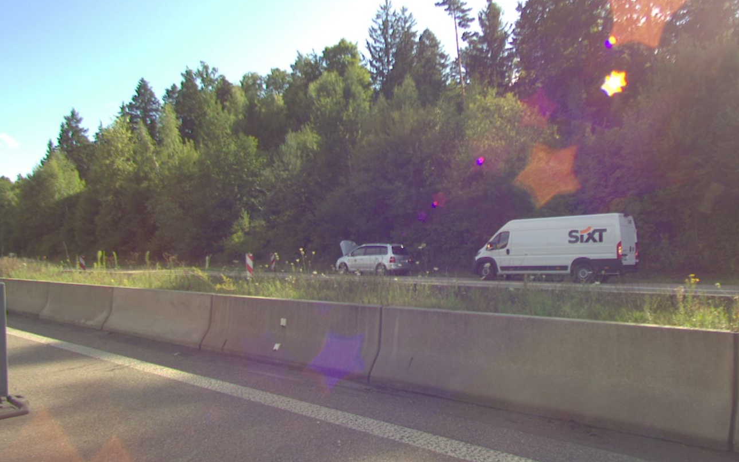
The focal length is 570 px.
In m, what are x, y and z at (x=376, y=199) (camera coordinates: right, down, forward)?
(0.38, -1.79, 34.12)

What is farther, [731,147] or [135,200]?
[135,200]

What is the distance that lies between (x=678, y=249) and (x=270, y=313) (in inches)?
873

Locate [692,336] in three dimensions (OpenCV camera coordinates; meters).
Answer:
(2.47, 0.78, 4.34)

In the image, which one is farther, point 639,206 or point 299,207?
point 299,207

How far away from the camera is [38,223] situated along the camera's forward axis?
7622 cm

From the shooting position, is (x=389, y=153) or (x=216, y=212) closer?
(x=389, y=153)

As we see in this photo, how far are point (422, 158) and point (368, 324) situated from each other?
2511 cm

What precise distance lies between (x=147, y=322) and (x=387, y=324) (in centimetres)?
548

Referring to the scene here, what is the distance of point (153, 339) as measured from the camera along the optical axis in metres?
9.63

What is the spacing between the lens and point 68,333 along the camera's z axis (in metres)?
10.6

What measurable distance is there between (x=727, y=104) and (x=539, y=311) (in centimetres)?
2207

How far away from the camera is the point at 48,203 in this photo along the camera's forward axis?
76663 mm

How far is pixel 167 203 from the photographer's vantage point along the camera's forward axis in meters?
53.5

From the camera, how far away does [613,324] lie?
479cm

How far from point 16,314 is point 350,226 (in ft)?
77.1

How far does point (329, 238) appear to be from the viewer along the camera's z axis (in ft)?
119

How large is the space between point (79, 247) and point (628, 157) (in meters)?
64.5

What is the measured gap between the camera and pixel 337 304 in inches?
274

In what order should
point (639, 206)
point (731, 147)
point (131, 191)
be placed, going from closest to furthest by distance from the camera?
point (731, 147) < point (639, 206) < point (131, 191)

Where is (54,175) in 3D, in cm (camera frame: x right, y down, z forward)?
(-4189, -714, 7709)

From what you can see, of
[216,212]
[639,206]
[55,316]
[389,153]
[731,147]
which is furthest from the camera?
[216,212]

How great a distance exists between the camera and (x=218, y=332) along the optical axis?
8570 millimetres
